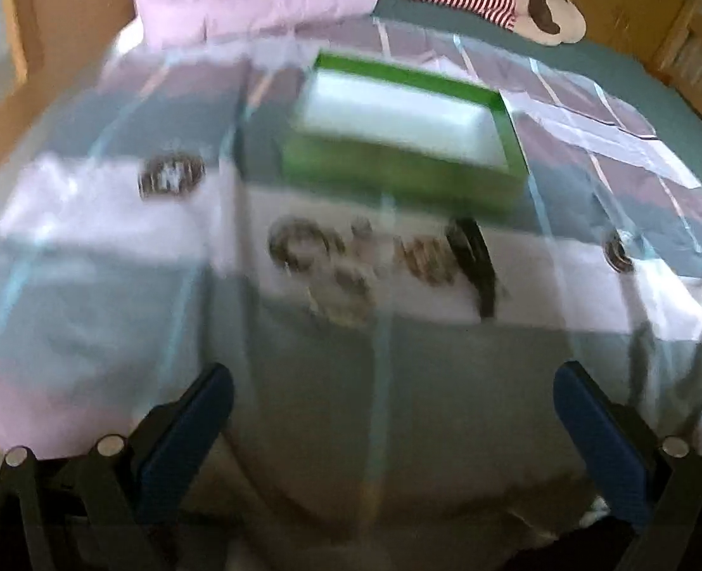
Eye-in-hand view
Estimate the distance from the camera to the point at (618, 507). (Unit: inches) 2.6
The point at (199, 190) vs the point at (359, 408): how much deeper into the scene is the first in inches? 3.7
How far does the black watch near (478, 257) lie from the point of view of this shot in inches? 14.8
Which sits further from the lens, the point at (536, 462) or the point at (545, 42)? point at (545, 42)
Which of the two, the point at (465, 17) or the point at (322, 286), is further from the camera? point at (465, 17)
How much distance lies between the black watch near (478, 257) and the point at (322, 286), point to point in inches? 6.2
